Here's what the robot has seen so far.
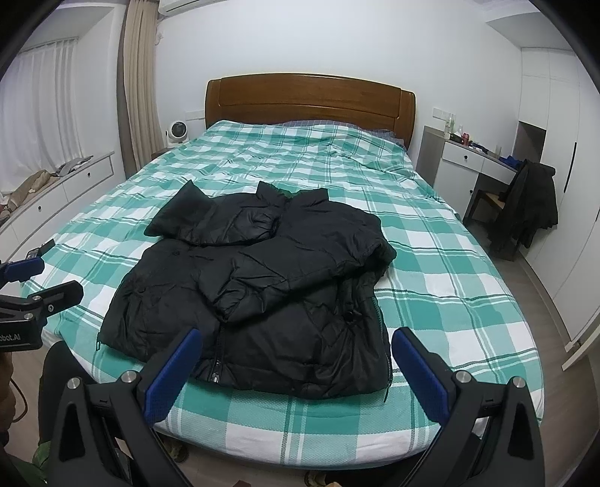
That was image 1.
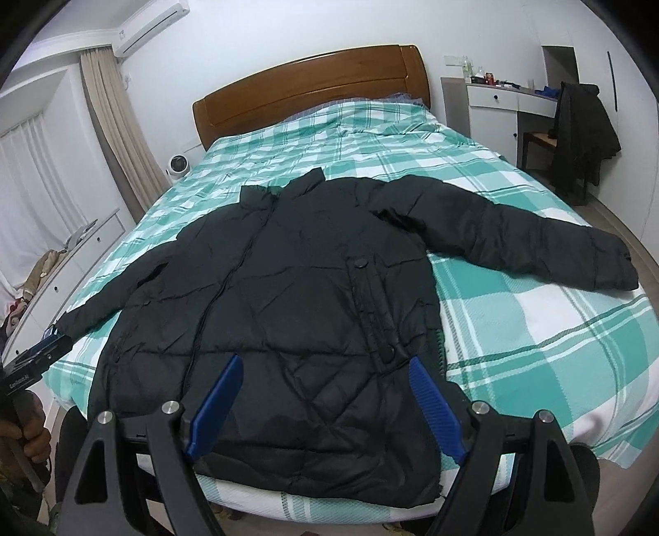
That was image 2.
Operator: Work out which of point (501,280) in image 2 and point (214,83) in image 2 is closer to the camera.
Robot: point (501,280) in image 2
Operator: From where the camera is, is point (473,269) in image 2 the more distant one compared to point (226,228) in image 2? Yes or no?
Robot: no
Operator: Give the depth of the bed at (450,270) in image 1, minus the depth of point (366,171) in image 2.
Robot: -0.15 m
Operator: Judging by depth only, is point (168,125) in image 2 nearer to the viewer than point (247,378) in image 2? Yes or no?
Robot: no
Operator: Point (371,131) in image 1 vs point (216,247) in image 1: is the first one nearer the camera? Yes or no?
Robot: no
